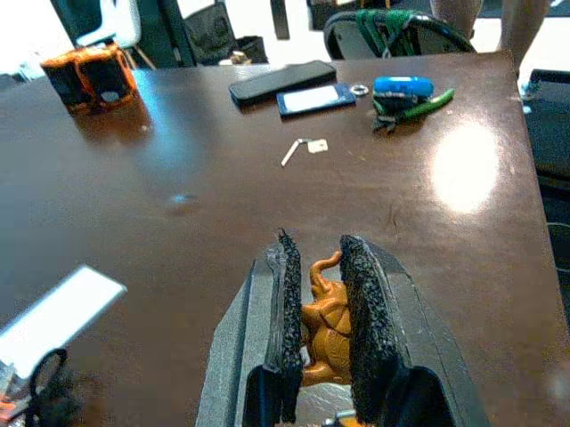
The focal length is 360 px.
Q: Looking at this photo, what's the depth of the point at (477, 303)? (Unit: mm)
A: around 217 millimeters
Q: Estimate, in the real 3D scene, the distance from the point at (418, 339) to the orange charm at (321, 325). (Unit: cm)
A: around 2.8 centimeters
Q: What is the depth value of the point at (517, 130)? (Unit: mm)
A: around 353 millimeters
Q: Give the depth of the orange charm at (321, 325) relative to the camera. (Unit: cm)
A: around 9.4 centimeters
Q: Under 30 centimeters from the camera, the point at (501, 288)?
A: yes
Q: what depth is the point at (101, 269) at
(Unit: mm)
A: around 300 millimeters
